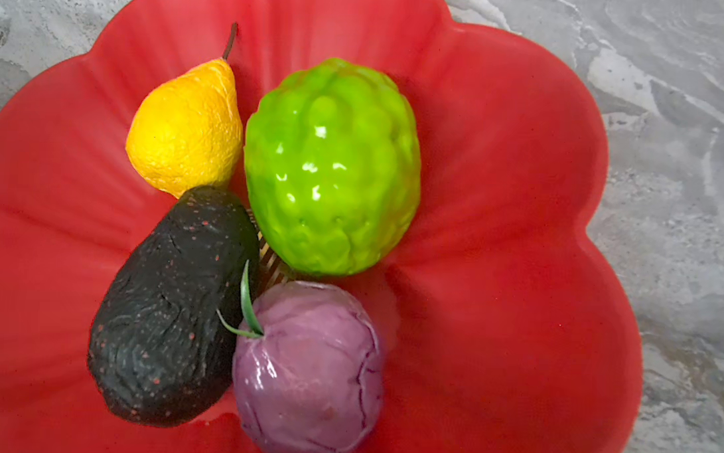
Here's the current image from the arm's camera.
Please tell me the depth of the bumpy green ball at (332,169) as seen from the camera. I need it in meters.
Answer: 0.144 m
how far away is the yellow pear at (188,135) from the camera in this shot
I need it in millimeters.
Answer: 175 mm
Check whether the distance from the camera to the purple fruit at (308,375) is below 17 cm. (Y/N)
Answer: Y
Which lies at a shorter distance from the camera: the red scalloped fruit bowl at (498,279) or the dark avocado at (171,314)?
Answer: The dark avocado
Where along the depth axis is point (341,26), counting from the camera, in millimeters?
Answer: 212 mm
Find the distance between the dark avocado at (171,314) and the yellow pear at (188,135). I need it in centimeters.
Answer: 7.5 cm
